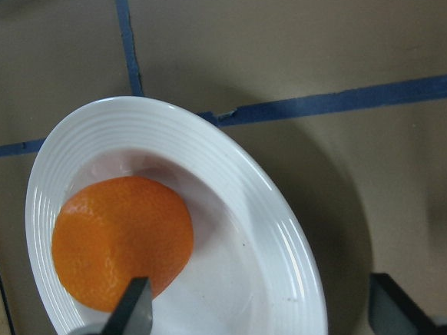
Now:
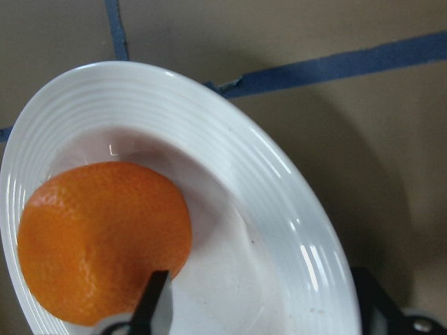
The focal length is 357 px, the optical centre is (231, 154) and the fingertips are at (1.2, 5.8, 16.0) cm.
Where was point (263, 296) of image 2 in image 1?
[251, 290]
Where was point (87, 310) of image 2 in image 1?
[110, 298]
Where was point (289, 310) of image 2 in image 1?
[271, 300]
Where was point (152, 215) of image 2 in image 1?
[162, 222]
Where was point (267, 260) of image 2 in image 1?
[255, 260]
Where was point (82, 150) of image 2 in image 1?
[102, 166]
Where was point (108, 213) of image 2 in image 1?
[129, 220]
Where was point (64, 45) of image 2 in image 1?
[86, 74]
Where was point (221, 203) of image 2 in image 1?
[218, 213]
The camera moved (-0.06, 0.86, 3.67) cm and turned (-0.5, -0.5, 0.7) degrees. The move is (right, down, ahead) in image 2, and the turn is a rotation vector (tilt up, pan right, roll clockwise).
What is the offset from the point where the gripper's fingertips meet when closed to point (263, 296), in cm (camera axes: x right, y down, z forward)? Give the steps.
Same point in image 1: (251, 290)
Lens distortion: small
With the camera's turn undone = (251, 290) rotated by (0.5, 0.5, -0.7) degrees = (256, 286)
Parallax in y = 286 - 296 = -10 px
Pixels from centre = 286 - 154 = 132 px
Depth = (focal length × move down - pixels from centre × move ahead) / parallax = (357 × 0.86 - 132 × 3.67) / (-10) = (307.02 - 484.44) / (-10) = -177.42 / (-10) = 17.7 cm
Right of the camera = (x - centre x) × depth / focal length = (263 - 231) × 17.7 / 357 = 1.6 cm
Down from the camera = (y - centre y) × depth / focal length = (296 - 154) × 17.7 / 357 = 7.0 cm
From the fingertips = (right, down, depth) - fingertips = (1.6, 7.0, 17.7) - (1.2, 5.8, 16.0) = (0.4, 1.2, 1.7) cm
Between the fingers? no
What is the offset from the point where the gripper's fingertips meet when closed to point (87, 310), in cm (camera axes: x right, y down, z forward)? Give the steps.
Same point in image 1: (110, 298)
Lens distortion: small
With the camera's turn undone = (110, 298) rotated by (0.5, 0.5, -0.7) degrees = (116, 295)
Parallax in x = 116 - 87 = 29 px
Pixels from centre = 116 - 231 = -115 px
Depth = (focal length × move right - pixels from centre × move ahead) / parallax = (357 × (-0.06) - (-115) × 3.67) / 29 = (-21.42 - (-422.05)) / 29 = 400.63 / 29 = 13.8 cm
Right of the camera = (x - centre x) × depth / focal length = (87 - 231) × 13.8 / 357 = -5.6 cm
Down from the camera = (y - centre y) × depth / focal length = (310 - 154) × 13.8 / 357 = 6.0 cm
From the fingertips = (right, down, depth) - fingertips = (-5.6, 6.0, 13.8) - (1.2, 5.8, 16.0) = (-6.8, 0.2, -2.2) cm
Between the fingers? no
